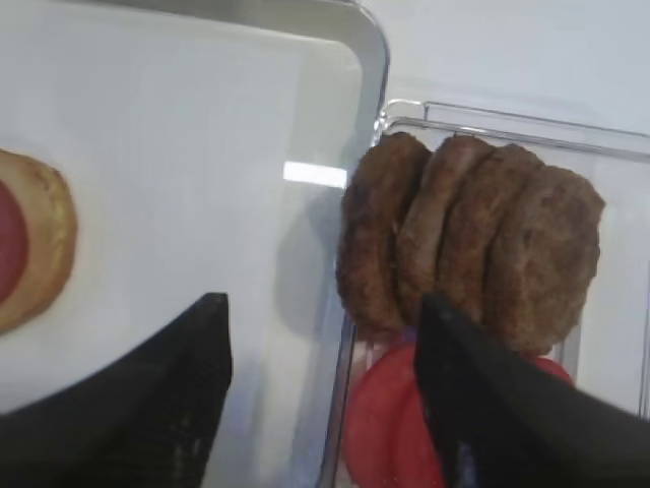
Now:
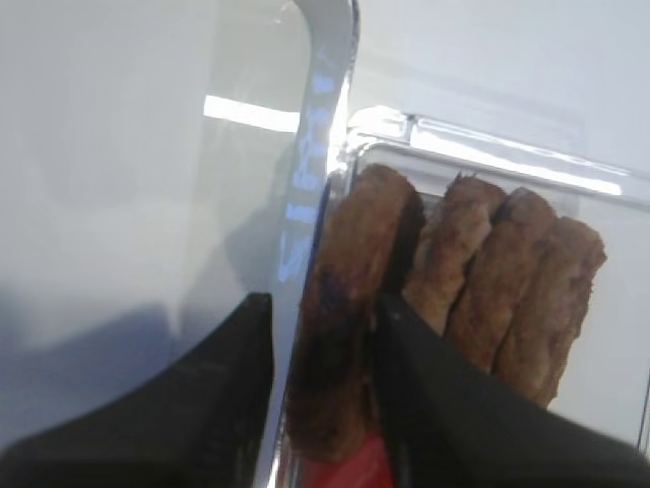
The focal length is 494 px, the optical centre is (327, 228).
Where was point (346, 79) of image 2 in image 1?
[384, 87]
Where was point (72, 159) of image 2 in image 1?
[210, 155]
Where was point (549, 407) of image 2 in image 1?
[586, 345]
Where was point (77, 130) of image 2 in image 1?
[213, 138]
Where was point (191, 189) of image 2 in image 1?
[283, 172]
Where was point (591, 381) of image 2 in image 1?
[627, 326]
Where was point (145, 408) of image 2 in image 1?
on the gripper
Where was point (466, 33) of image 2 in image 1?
[482, 50]
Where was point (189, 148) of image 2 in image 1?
[281, 145]
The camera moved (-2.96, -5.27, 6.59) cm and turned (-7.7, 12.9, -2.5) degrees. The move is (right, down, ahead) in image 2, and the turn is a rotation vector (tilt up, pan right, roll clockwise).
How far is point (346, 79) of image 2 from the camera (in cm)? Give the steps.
Same point in image 1: (384, 87)
Lens distortion: small
With the camera's turn undone = (384, 87) rotated by (7.7, -12.9, 2.5) degrees = (280, 12)
Parallax in y = 12 - 79 = -67 px
Pixels from centre = 12 - 228 = -216 px
Depth = (focal length * move down - pixels from centre * move ahead) / parallax = (494 * (-5.27) - (-216) * 6.59) / (-67) = (-2603.38 - (-1423.44)) / (-67) = -1179.94 / (-67) = 17.6 cm
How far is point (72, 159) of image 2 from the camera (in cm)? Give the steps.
Same point in image 1: (210, 155)
Lens distortion: small
With the camera's turn undone = (210, 155) rotated by (7.7, -12.9, 2.5) degrees = (83, 67)
Parallax in y = 67 - 159 = -92 px
Pixels from centre = 67 - 228 = -161 px
Depth = (focal length * move down - pixels from centre * move ahead) / parallax = (494 * (-5.27) - (-161) * 6.59) / (-92) = (-2603.38 - (-1060.99)) / (-92) = -1542.39 / (-92) = 16.8 cm
